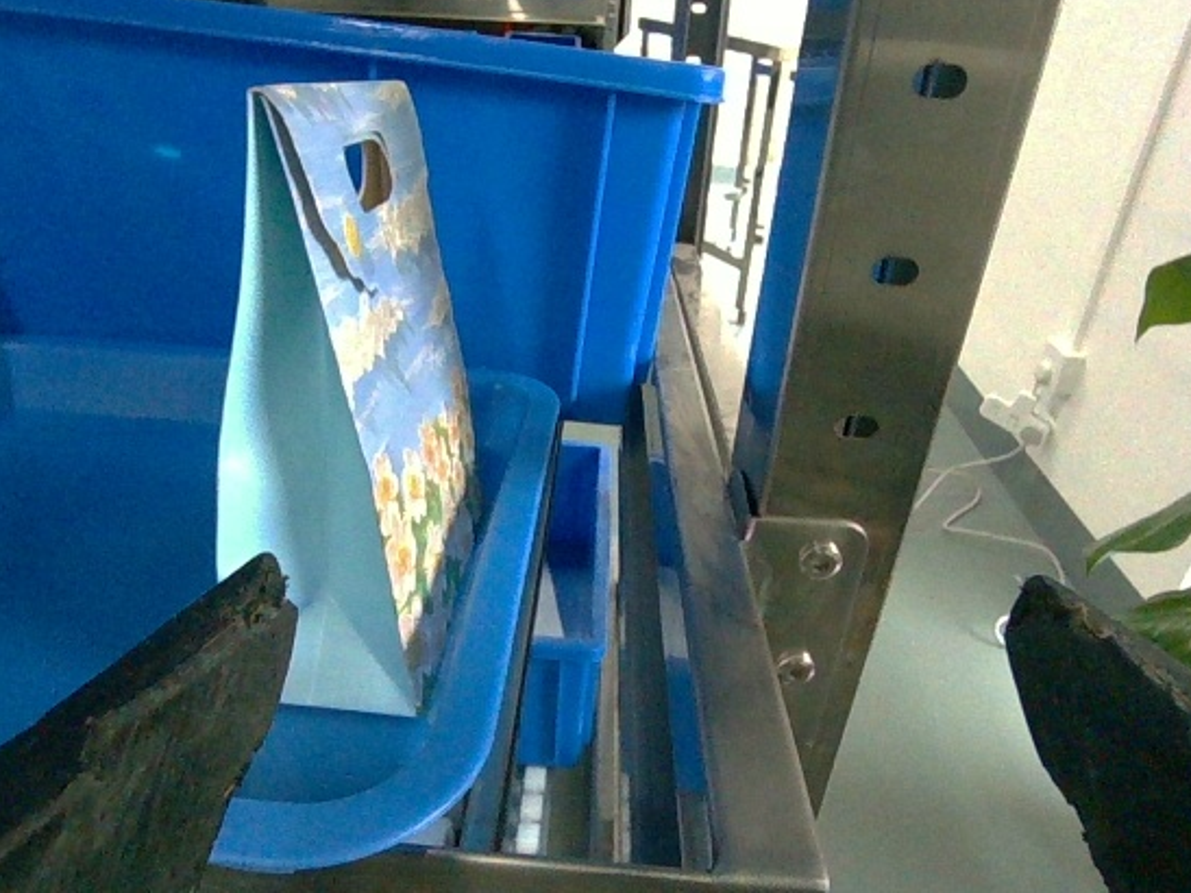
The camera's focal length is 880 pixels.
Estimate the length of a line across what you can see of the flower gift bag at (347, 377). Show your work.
True span ≈ 16.3 cm
Opposite edges: (347, 83), (347, 708)
Span in the image = 708 - 83 = 625 px
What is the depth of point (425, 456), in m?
0.250
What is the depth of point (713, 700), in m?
0.226
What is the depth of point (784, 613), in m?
0.291
